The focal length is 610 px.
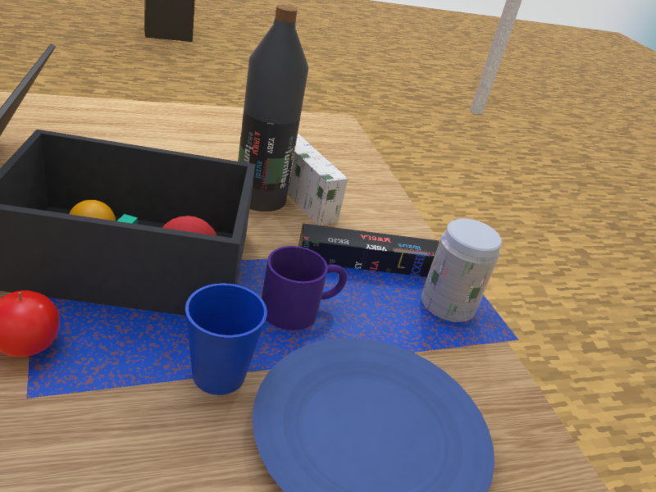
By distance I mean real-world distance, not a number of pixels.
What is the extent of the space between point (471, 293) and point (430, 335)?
78 mm

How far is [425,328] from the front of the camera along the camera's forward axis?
0.83m

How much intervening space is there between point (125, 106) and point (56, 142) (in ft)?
1.34

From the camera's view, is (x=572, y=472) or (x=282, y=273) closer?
(x=572, y=472)

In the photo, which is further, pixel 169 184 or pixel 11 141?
pixel 11 141

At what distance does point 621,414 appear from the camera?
1.69 meters

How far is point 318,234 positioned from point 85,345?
356mm

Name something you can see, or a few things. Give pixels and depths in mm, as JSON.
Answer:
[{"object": "jar", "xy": [461, 270], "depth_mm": 799}, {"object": "plate", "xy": [369, 422], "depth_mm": 678}, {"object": "box", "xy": [370, 249], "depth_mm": 896}]

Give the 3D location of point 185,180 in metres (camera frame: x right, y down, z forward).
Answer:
(-0.203, -0.093, 0.875)

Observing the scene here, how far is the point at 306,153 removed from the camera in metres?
1.01

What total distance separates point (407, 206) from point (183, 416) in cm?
59.9

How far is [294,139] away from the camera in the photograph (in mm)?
955

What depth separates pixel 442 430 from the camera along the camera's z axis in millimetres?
686

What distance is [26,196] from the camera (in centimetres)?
81.3

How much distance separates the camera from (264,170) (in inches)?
37.62

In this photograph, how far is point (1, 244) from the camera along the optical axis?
27.79 inches

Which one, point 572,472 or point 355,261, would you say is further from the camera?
point 355,261

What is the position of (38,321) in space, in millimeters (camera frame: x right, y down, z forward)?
(-302, 78, 642)
